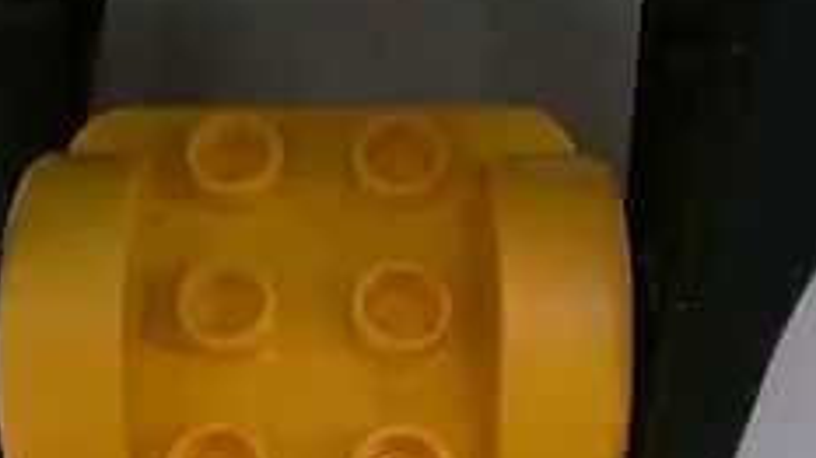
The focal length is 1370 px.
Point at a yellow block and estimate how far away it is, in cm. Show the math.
Position in the image: (313, 302)
Edge pixels: (1, 305), (628, 310)
Size in the image = sqrt((628 - 1)^2 + (310 - 305)^2) = 627 px
Actual size: about 5.4 cm
Depth = focal length * actual size / size in the image = 1370 * 5.4 / 627 = 11.8 cm
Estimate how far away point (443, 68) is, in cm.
16.6
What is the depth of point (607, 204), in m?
0.12
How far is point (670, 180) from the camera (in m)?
0.12
